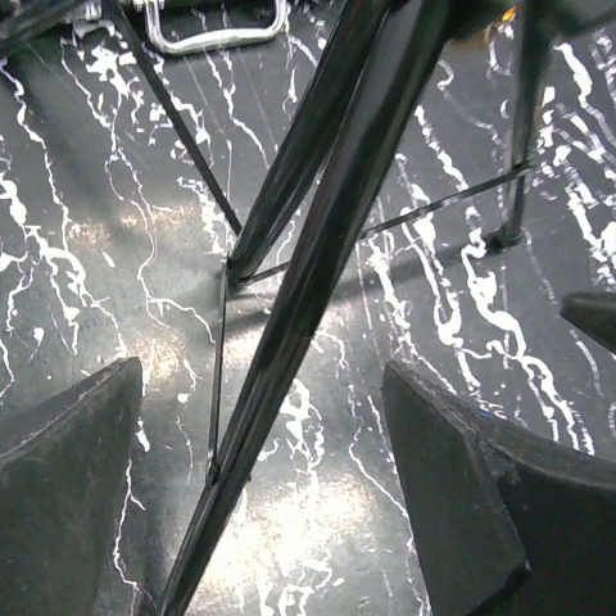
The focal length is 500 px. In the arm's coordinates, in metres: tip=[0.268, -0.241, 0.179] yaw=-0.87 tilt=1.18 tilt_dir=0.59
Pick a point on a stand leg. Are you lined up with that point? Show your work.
Stand leg: pixel (410, 41)
Going straight down, the gripper lands at: (261, 373)
Offset right in the picture ~ 0.008 m
Offset up in the picture ~ 0.050 m
Picture right, in the arm's axes = (cos(yaw), sin(yaw)) = (cos(-0.87), sin(-0.87)) = (0.645, -0.764)
Picture up, in the arm's axes = (-sin(yaw), cos(yaw)) = (0.764, 0.645)
Move = offset right * picture right + offset up * picture up = 0.008 * (0.645, -0.764) + 0.050 * (0.764, 0.645) = (0.043, 0.026) m
Target = tip + move = (0.268, -0.241) + (0.043, 0.026) = (0.311, -0.215) m
Length of the move = sqrt(0.043**2 + 0.026**2) = 0.050 m
Lined up (within 0.02 m)? 0.050 >= 0.02, so no
